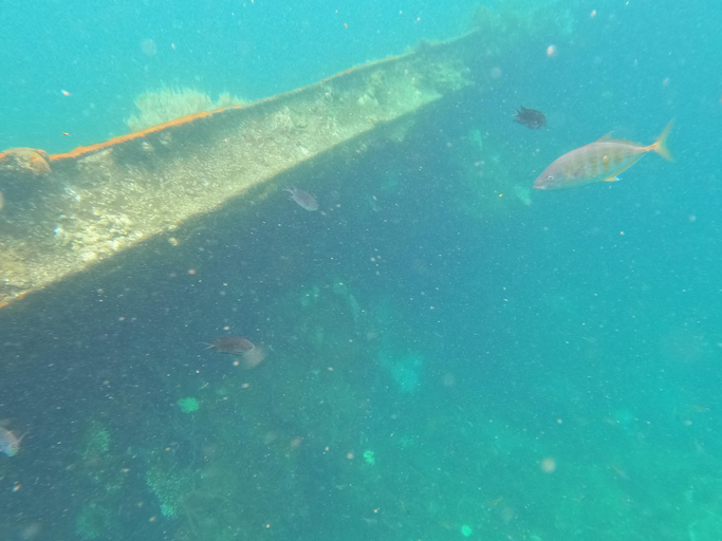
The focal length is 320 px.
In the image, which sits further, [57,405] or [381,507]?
[381,507]

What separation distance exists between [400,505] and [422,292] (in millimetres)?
4495

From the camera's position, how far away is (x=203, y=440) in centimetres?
518

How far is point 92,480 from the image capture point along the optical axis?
4416 mm

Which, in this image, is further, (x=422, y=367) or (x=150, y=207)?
(x=422, y=367)

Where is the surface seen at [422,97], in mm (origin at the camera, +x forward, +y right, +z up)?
(7187, 1426, 3973)

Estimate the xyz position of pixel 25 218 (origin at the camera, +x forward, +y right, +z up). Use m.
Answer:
(3.69, -3.76, 0.59)

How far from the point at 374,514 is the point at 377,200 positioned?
20.5 ft

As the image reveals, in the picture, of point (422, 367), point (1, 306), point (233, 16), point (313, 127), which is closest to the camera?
point (1, 306)

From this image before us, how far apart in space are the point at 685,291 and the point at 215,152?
16.6 m

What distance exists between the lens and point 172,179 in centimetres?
451

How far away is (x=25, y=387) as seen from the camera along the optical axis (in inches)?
154

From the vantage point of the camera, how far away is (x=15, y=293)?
364 cm

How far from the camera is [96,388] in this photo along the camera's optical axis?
4417 millimetres

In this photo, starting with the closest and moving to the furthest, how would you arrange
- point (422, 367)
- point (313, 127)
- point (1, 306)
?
point (1, 306) < point (313, 127) < point (422, 367)

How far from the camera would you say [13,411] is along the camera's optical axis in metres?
3.87

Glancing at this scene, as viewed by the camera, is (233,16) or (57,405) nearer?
(57,405)

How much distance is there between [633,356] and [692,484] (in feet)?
11.6

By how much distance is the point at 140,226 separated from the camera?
4.24 m

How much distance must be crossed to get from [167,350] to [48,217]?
7.33 ft

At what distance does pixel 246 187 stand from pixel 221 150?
26.5 inches

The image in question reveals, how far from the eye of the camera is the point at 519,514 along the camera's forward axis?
6.60m

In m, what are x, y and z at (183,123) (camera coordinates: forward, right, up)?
(4.64, -2.54, 2.13)
